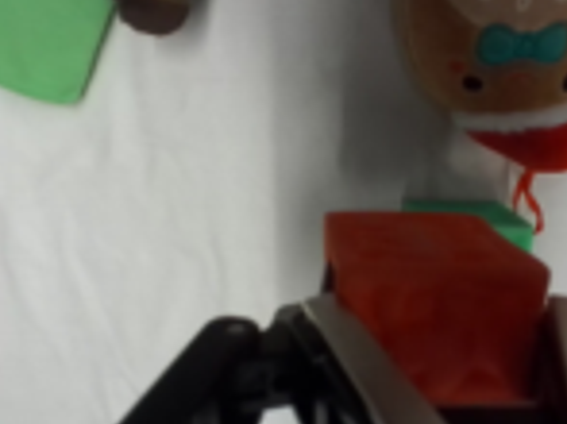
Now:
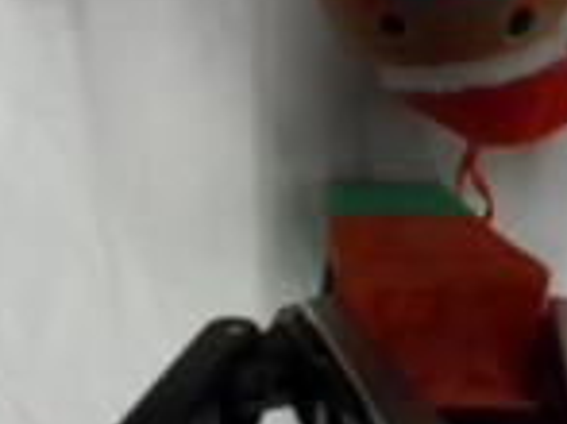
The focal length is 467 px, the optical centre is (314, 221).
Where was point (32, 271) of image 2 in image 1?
[154, 277]
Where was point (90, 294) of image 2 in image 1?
[200, 296]
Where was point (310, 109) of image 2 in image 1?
[388, 142]
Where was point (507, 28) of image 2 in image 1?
[561, 86]
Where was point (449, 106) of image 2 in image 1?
[512, 142]
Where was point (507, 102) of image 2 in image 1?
[559, 139]
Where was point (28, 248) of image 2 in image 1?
[152, 257]
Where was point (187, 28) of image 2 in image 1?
[290, 80]
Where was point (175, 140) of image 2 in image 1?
[277, 168]
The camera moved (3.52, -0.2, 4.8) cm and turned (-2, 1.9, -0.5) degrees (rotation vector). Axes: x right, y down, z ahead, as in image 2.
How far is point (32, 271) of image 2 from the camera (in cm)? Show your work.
Match in image 1: (154, 277)
Lens distortion: small
With the camera's turn undone = (154, 277) rotated by (2, -1.9, 0.5) degrees = (137, 260)
Disparity in x = 137 − 32 = 105 px
Pixels from centre = 137 − 314 = -177 px
Depth = (focal length × move right − pixels from centre × move ahead) / disparity = (467 × 3.52 − (-177) × 4.8) / 105 = (1643.84 − (-849.6)) / 105 = 2493.44 / 105 = 23.7 cm
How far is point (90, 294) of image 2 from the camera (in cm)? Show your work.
Match in image 1: (200, 296)
Lens distortion: small
With the camera's turn undone = (200, 296) rotated by (2, -1.9, 0.5) degrees = (183, 279)
Disparity in x = 183 − 90 = 93 px
Pixels from centre = 183 − 314 = -131 px
Depth = (focal length × move right − pixels from centre × move ahead) / disparity = (467 × 3.52 − (-131) × 4.8) / 93 = (1643.84 − (-628.8)) / 93 = 2272.64 / 93 = 24.4 cm
